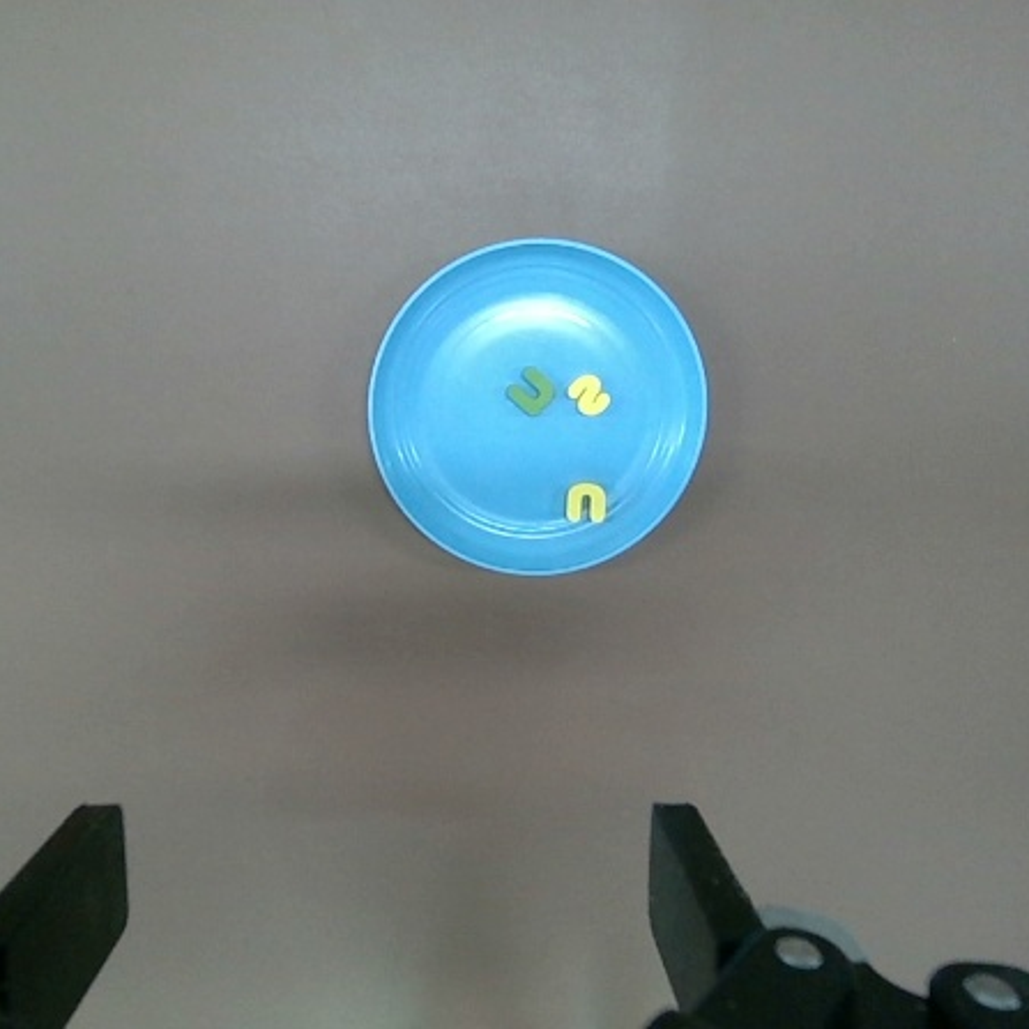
[request] Estimate the distance between the camera and the blue plate. I need it in mm. No need to be exact.
[reply] 535 millimeters
[request] width of the blue plate? I need it in mm. No need to be exact.
[reply] 196 millimeters
